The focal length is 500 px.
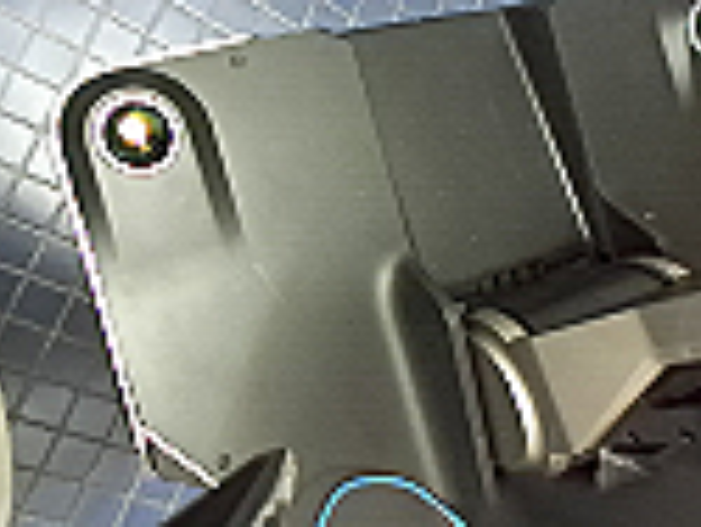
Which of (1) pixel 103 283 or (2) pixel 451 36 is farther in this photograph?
(2) pixel 451 36

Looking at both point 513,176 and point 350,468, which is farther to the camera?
point 513,176

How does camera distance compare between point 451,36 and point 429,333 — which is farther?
point 451,36

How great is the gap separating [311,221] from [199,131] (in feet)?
0.333

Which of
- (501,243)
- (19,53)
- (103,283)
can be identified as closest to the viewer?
(103,283)

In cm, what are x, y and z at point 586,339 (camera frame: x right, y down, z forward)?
(13.0, 4.2, 27.3)

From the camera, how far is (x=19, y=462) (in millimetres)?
578

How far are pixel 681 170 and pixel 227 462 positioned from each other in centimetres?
48.8

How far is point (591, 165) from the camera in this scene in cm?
45.7

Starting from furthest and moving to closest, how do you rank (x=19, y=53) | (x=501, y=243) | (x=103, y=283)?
(x=19, y=53) → (x=501, y=243) → (x=103, y=283)

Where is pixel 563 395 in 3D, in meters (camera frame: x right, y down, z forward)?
(0.127, 0.079, 0.295)

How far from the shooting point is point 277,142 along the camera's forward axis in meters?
0.379

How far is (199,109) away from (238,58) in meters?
0.051

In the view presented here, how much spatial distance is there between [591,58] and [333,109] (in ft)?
0.840

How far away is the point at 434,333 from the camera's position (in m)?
0.364

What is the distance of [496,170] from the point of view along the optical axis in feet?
1.527

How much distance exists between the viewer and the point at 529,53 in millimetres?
487

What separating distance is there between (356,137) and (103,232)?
0.642ft

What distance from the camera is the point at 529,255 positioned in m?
0.456

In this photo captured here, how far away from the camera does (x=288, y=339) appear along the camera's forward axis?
1.197 feet

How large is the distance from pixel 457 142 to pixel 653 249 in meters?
0.199

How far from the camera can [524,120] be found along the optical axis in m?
0.482

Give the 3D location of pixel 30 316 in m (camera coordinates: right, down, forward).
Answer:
(-0.370, 0.062, 0.583)
